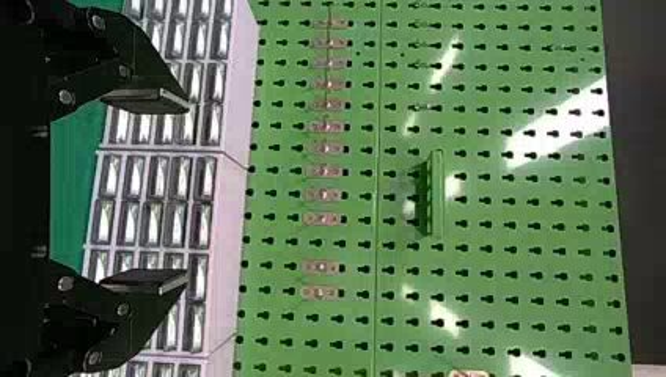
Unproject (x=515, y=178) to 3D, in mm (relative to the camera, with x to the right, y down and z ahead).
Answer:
(381, -28, 709)

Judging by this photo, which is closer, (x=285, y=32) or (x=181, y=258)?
(x=181, y=258)

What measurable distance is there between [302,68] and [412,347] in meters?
0.644

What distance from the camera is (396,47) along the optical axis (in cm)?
76.1

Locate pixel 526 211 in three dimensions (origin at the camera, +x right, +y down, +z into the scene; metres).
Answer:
(0.399, 0.041, 0.699)

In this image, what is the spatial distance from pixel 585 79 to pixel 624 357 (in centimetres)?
57.8

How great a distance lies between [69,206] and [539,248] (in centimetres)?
86.0

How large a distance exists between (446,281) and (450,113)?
35.6cm

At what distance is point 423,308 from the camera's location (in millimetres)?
677

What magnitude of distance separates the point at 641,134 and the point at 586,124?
0.191 m

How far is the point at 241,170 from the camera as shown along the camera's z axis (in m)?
0.684

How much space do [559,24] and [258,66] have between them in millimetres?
688

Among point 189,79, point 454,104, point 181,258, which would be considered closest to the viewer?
point 181,258

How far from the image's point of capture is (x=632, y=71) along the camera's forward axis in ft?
2.656

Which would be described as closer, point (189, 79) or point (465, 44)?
point (189, 79)

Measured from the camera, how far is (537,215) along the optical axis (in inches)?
27.42

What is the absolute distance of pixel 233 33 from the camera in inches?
24.11

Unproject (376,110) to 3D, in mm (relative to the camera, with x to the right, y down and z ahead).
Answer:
(91, -177, 741)

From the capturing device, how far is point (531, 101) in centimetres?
73.3

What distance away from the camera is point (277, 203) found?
718mm

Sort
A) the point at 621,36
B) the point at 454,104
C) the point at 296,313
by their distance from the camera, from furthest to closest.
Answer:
the point at 621,36, the point at 454,104, the point at 296,313

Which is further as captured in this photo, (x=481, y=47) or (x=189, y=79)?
(x=481, y=47)

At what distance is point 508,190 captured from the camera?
706 mm
